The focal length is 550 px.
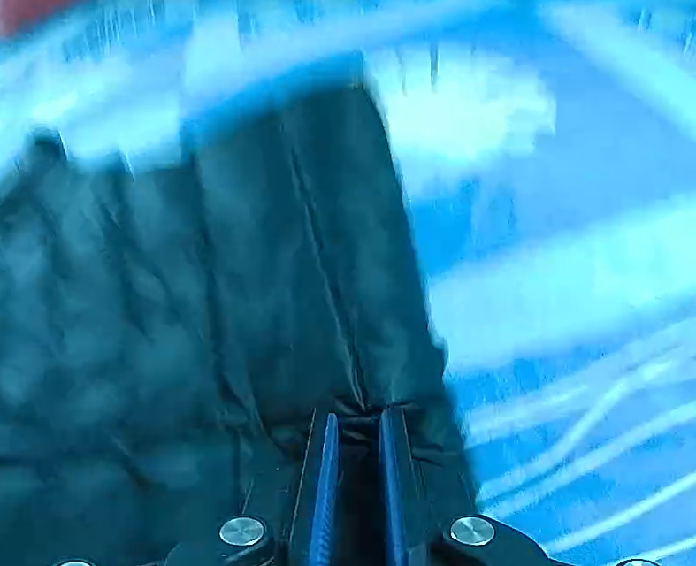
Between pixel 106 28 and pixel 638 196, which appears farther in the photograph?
pixel 106 28

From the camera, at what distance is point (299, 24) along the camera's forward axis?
0.394m

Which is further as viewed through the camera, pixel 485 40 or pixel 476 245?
pixel 485 40

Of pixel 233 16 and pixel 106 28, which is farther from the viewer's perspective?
pixel 106 28

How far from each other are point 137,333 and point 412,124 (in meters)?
0.160

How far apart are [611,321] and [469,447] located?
61mm

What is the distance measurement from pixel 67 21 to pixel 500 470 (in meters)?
0.997

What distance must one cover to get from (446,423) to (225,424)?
0.064 m

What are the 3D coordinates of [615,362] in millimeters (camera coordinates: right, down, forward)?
(80, 23, 147)

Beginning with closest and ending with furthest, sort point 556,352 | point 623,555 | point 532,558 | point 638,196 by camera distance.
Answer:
point 532,558 → point 623,555 → point 556,352 → point 638,196

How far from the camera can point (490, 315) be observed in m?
0.172

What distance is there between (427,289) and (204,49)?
1.103 ft

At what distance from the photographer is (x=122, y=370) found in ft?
0.583

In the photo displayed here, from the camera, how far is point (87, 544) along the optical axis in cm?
13.7

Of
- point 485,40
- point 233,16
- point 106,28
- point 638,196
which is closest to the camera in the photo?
point 638,196

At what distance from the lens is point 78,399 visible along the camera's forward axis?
0.176 m

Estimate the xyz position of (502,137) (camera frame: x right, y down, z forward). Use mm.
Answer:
(70, -66, 233)

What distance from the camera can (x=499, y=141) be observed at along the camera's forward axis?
0.232 meters

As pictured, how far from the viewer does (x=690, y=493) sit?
0.375ft

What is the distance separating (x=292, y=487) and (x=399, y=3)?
0.384m

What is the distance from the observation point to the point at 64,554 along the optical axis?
13.5cm

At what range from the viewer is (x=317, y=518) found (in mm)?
78

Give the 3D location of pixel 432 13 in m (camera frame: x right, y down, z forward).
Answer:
(0.059, -0.191, 0.348)
